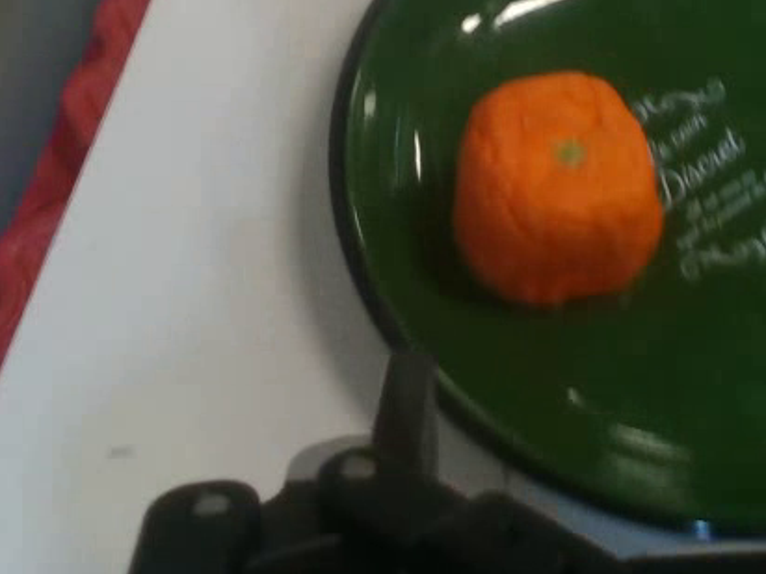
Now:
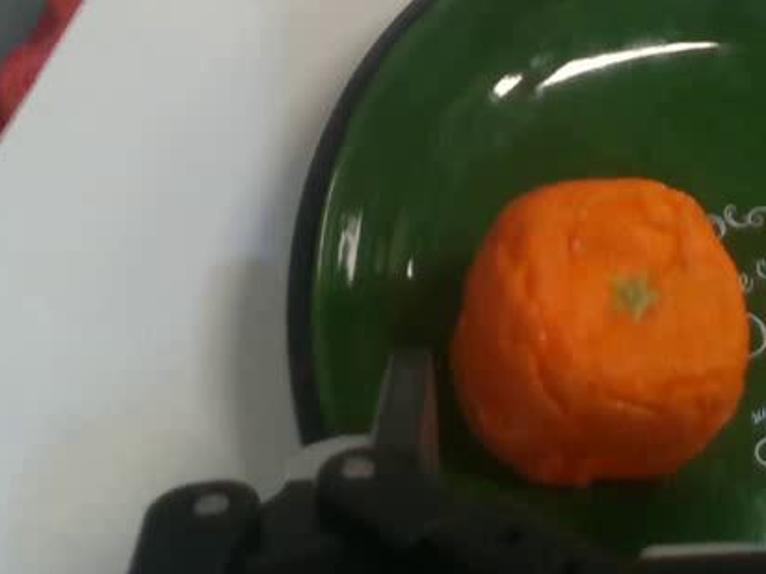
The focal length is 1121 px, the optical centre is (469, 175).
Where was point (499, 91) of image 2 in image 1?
[466, 29]
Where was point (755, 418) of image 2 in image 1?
[679, 244]
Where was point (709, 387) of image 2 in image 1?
[629, 207]
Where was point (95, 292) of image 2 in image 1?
[186, 210]
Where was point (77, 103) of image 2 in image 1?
[152, 78]
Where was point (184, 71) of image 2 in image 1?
[228, 46]
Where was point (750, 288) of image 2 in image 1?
[668, 153]
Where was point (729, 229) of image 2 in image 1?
[650, 114]
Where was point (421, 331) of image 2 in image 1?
[426, 210]
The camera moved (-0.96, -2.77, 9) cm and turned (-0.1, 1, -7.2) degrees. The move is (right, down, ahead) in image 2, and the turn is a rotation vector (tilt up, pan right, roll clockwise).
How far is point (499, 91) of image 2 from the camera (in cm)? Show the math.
Match in image 1: (466, 29)
Lens distortion: small
Corrected for the turn = (466, 29) rotated by (0.1, -1, 7.2) degrees = (465, 27)
Disparity in y = 27 - 91 = -64 px
Pixels from centre = 27 - 175 = -148 px
Depth = (focal length × move down - pixels from centre × move ahead) / disparity = (1121 × (-2.77) - (-148) × 9) / (-64) = (-3105.17 - (-1332)) / (-64) = -1773.17 / (-64) = 27.7 cm
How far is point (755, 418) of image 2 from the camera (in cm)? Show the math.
Match in image 1: (679, 244)
Lens distortion: small
Corrected for the turn = (679, 244) rotated by (0.1, -1, 7.2) degrees = (649, 266)
Disparity in y = 266 - 418 = -152 px
Pixels from centre = 266 - 175 = 91 px
Depth = (focal length × move down - pixels from centre × move ahead) / disparity = (1121 × (-2.77) - 91 × 9) / (-152) = (-3105.17 - 819) / (-152) = -3924.17 / (-152) = 25.8 cm
